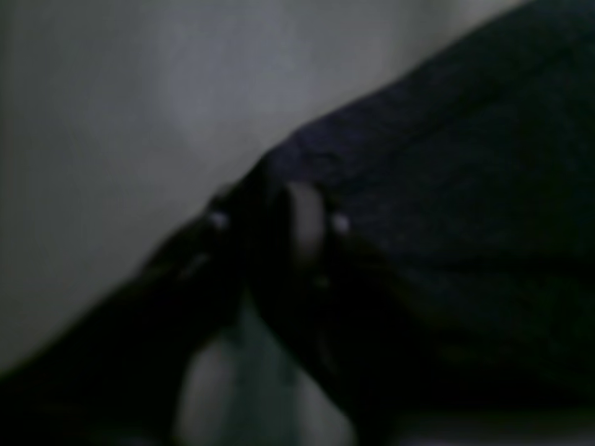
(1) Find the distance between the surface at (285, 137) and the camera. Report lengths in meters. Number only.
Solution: 0.120
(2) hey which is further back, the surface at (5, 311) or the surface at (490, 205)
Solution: surface at (490, 205)
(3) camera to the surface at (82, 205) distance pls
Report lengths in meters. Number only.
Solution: 0.109
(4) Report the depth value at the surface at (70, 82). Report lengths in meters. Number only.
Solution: 0.118
